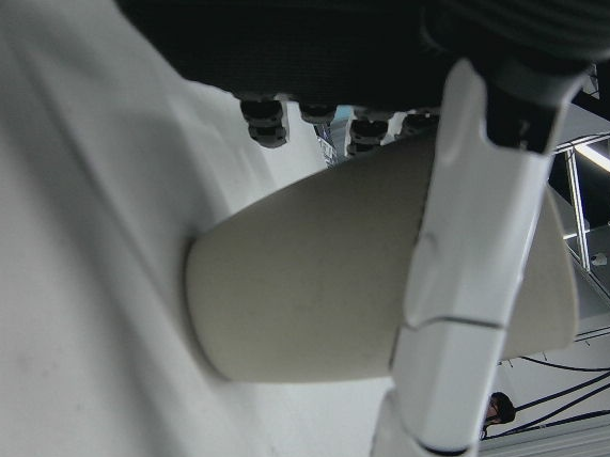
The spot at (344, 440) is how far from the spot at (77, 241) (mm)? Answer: ~225 mm
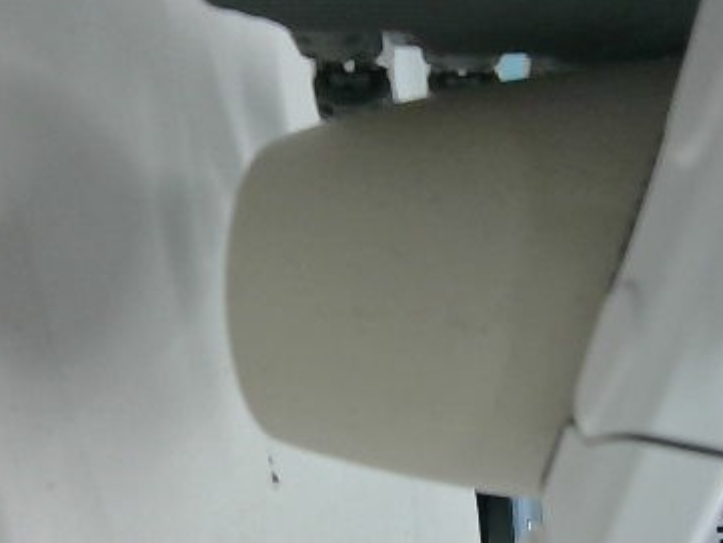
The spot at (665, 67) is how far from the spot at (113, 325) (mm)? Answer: ~129 mm
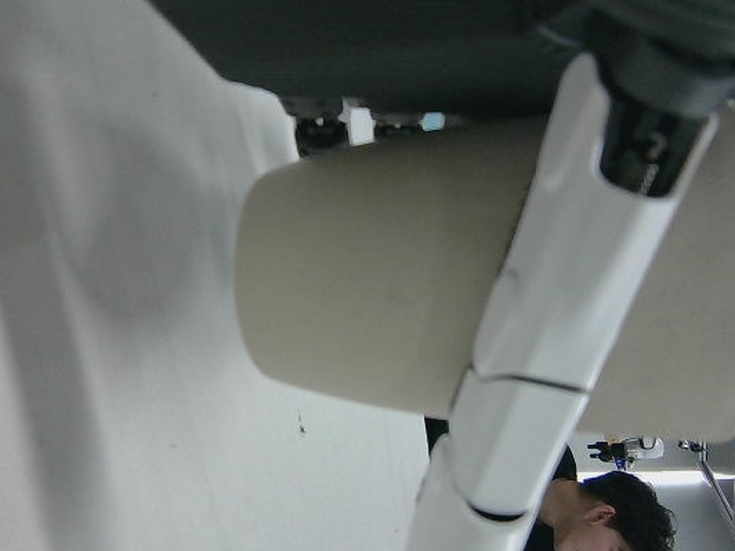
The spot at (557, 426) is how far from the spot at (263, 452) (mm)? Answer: ~179 mm
